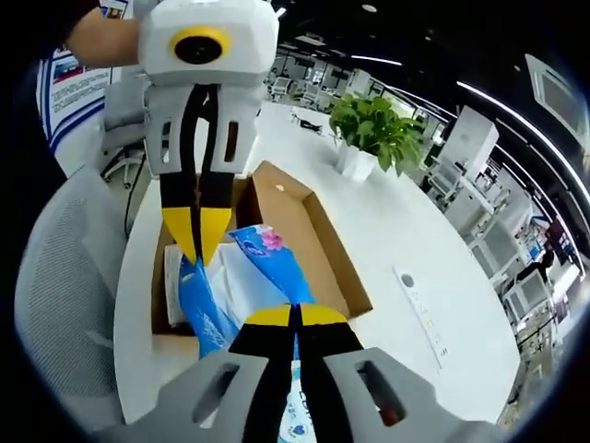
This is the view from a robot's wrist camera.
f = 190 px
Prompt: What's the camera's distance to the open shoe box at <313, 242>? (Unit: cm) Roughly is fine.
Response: 38 centimetres

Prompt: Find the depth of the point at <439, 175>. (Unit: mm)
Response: 2466 millimetres

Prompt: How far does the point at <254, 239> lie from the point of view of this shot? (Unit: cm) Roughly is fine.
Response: 15 centimetres

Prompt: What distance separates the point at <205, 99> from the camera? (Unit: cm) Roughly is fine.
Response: 11 centimetres

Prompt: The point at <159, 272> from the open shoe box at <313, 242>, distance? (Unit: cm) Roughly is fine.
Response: 28 centimetres

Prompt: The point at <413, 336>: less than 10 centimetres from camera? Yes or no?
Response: no

